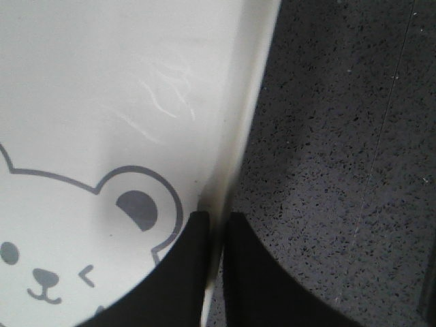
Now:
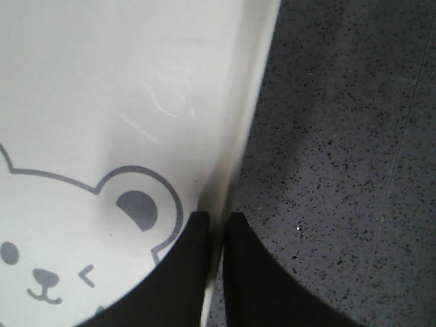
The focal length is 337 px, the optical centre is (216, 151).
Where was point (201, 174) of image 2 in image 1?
moved
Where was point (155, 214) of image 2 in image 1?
moved
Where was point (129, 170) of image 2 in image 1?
moved
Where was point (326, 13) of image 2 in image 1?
out of view
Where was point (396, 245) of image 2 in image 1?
[410, 105]
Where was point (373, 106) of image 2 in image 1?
out of view
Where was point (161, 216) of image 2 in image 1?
moved
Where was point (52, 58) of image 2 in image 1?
out of view
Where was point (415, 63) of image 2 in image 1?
out of view
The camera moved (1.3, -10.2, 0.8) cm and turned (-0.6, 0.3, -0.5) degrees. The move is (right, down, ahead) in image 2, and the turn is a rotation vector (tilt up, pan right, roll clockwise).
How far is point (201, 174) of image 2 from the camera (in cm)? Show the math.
Same point in image 1: it moved, so can't triangulate
Depth ≈ 12.9 cm
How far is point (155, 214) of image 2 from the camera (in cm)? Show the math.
Same point in image 1: it moved, so can't triangulate
Depth ≈ 13.5 cm
